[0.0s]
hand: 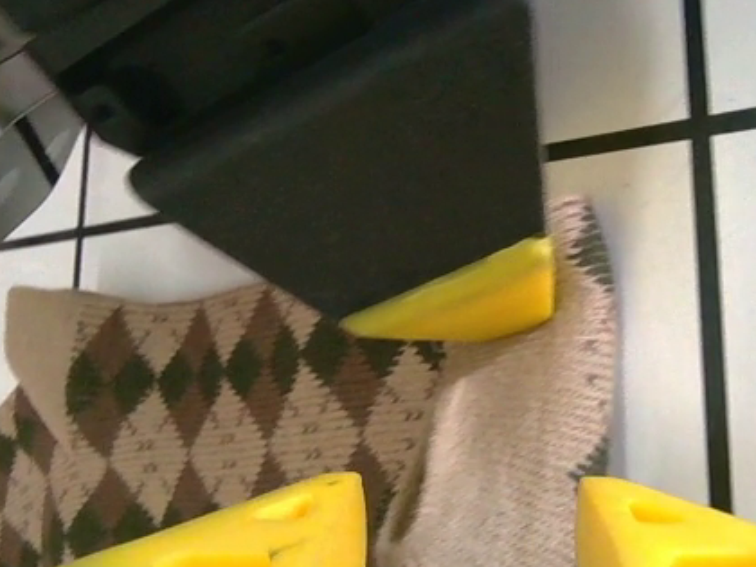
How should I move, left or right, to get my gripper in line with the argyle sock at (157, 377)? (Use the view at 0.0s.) Should be left.
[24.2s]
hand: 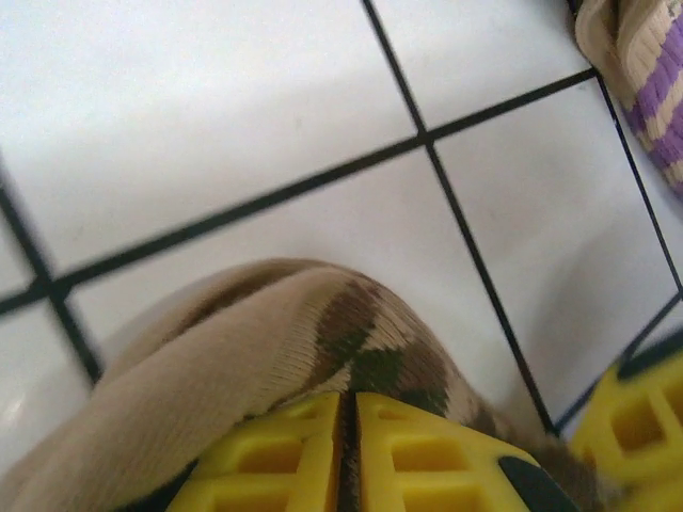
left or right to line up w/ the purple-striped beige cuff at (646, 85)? Right!
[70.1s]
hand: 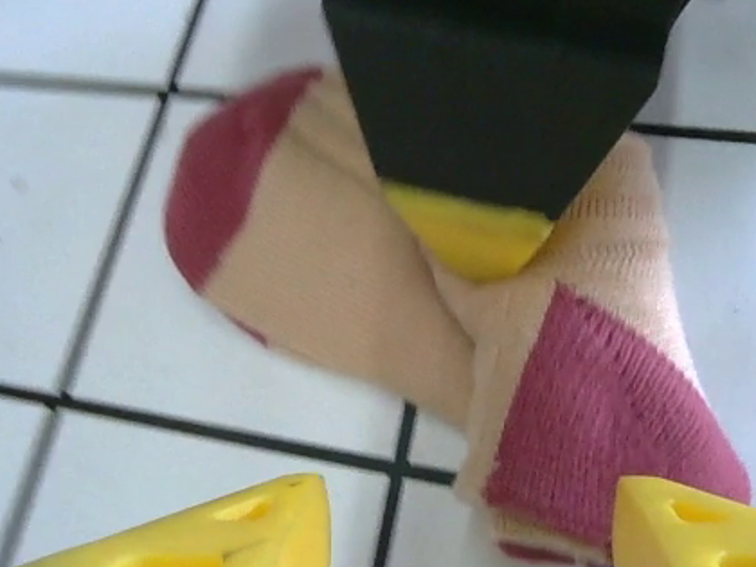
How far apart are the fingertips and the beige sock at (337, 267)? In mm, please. That's about 110 millimetres.
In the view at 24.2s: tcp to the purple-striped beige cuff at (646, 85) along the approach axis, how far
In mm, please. 106 millimetres from the fingertips.
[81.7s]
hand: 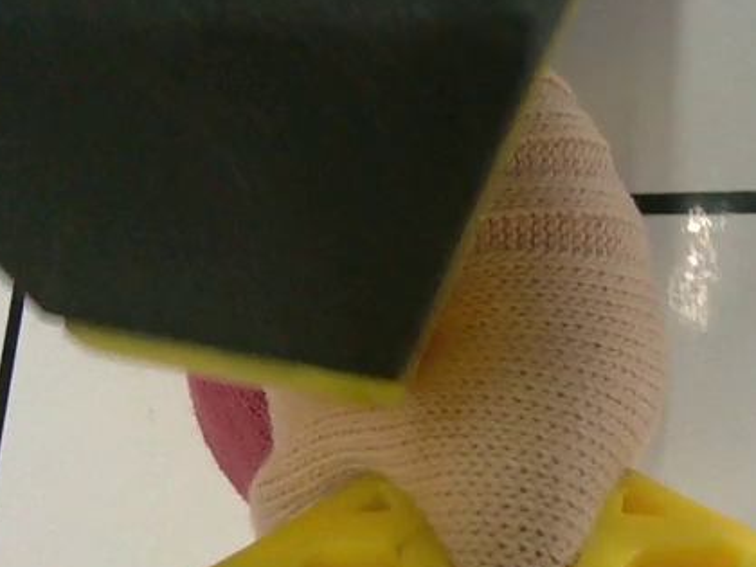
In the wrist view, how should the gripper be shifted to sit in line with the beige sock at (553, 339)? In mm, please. Move 9 millimetres to the right and 28 millimetres up to align with the beige sock at (553, 339).
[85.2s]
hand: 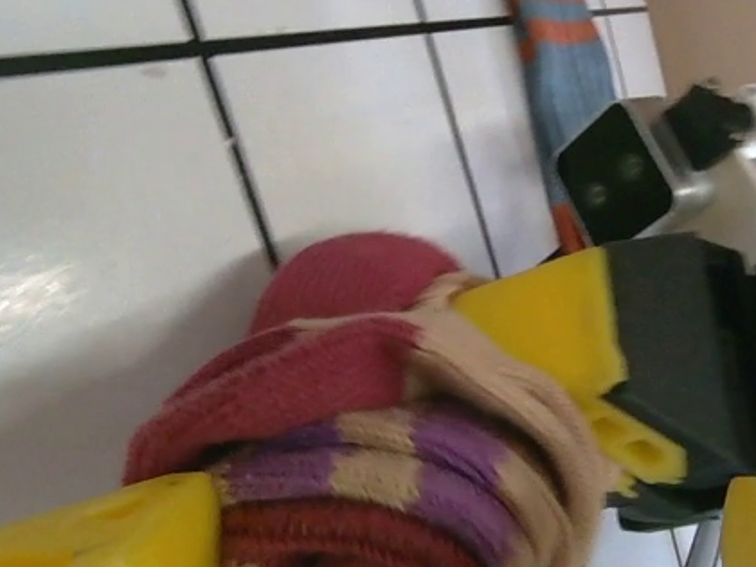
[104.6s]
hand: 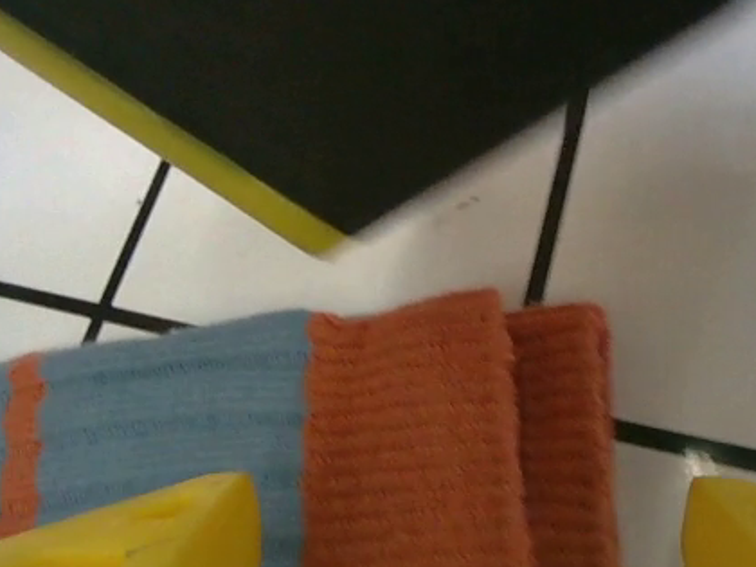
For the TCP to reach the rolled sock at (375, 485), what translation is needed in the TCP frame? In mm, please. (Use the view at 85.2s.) The rolled sock at (375, 485) is 13 millimetres to the left, 3 millimetres up and 2 millimetres forward.
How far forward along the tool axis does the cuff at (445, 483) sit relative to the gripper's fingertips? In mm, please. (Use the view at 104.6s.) About 21 millimetres.
